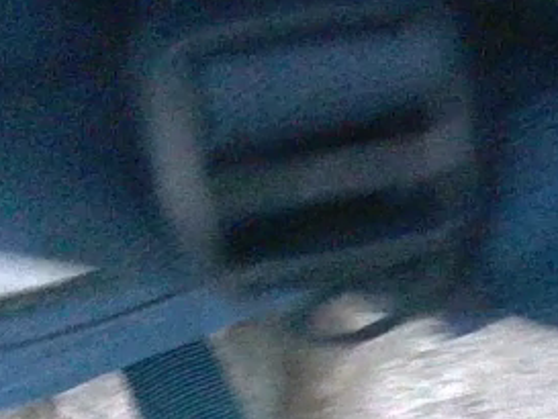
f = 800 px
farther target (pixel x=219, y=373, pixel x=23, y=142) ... Pixel x=219, y=373.
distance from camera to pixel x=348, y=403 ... 18.8 cm.
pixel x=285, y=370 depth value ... 20.0 cm.
